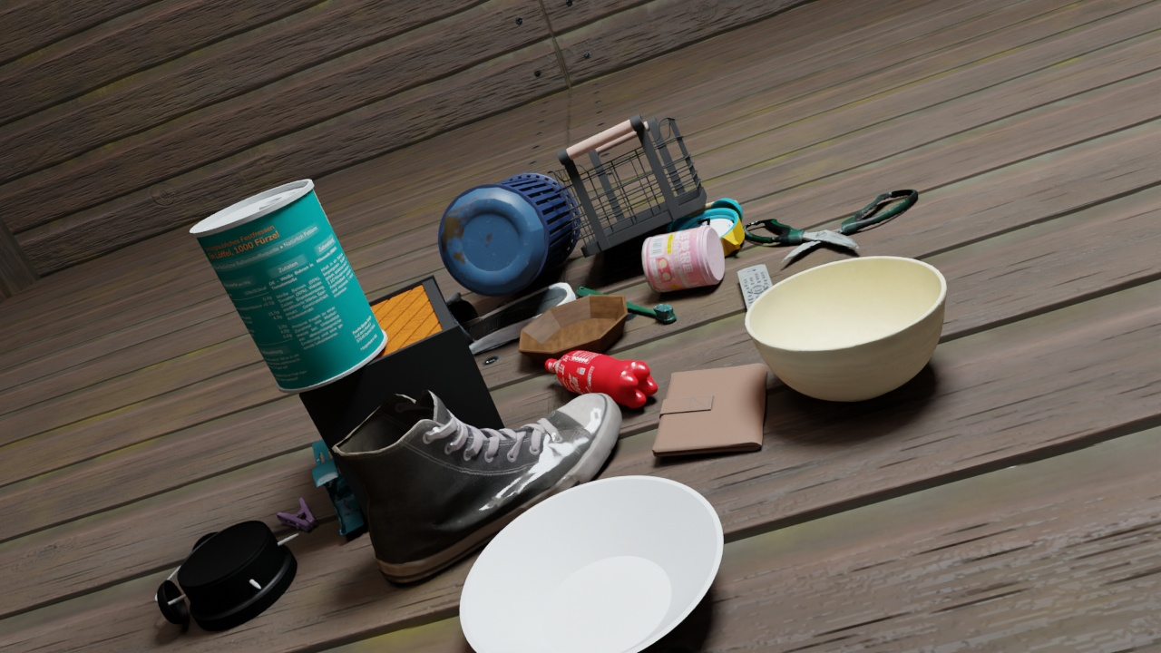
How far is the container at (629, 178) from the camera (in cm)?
109.1
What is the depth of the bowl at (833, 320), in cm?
65.9
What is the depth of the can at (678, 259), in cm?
94.2
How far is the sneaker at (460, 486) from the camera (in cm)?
66.9
